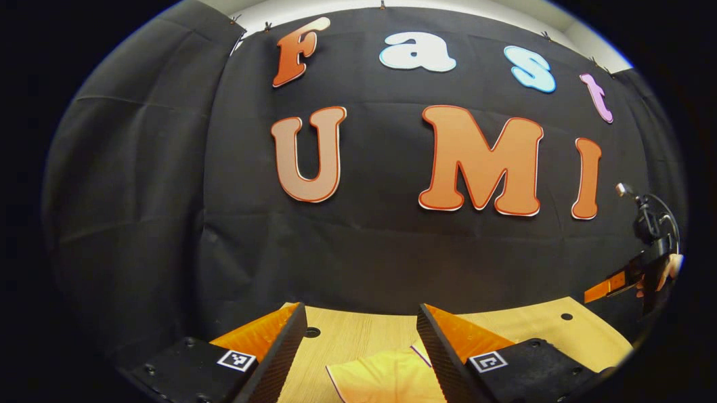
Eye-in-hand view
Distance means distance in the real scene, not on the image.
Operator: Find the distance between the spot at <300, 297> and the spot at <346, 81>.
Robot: About 27.9 in.
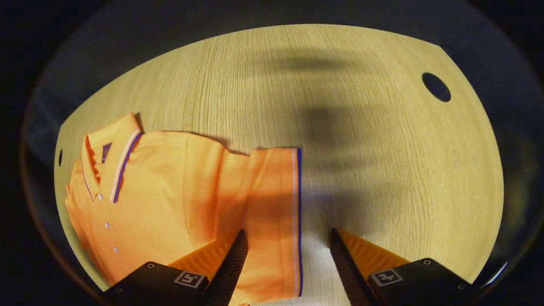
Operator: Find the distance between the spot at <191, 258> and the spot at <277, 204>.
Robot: About 3.2 in.
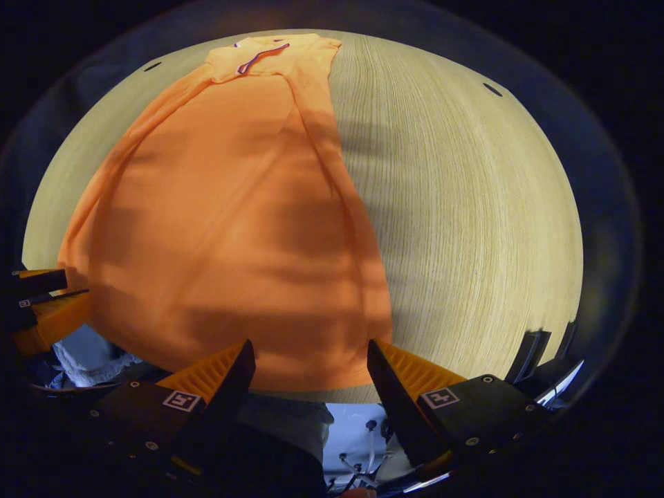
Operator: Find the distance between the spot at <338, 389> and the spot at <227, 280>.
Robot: About 5.4 in.
